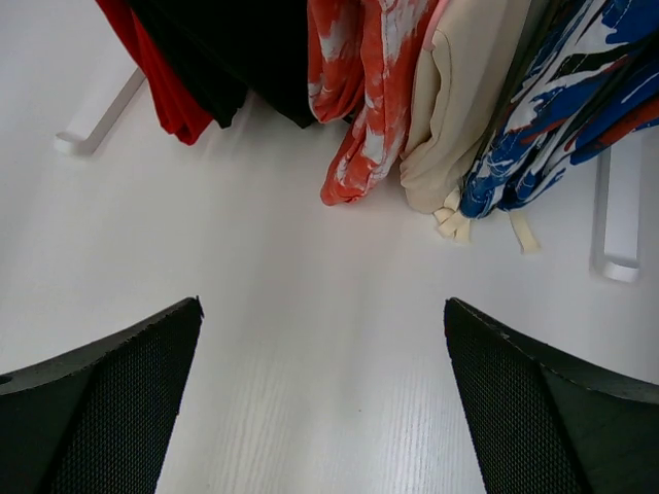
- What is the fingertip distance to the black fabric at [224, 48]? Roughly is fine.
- ~222 millimetres
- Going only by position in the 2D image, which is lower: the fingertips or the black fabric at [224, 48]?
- the fingertips
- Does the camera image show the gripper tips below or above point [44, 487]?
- above
